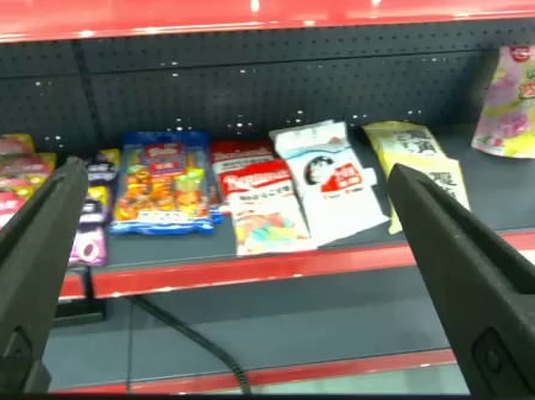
**Question:** Would you mind estimating how wide the snack bags at x=164, y=181 is?
**Answer:** 0.162 metres

**Question:** How far into the scene is the snack bags at x=164, y=181, counting from the camera?
**Answer:** 0.667 metres

